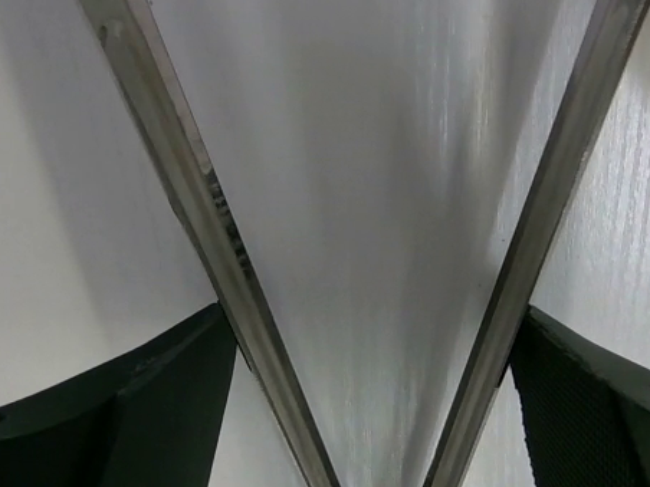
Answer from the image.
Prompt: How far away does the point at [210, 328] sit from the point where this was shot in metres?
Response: 0.130

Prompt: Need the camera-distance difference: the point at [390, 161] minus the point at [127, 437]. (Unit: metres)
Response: 0.040

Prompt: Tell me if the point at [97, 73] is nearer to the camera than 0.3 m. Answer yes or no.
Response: yes

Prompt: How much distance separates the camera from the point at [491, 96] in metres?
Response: 0.121

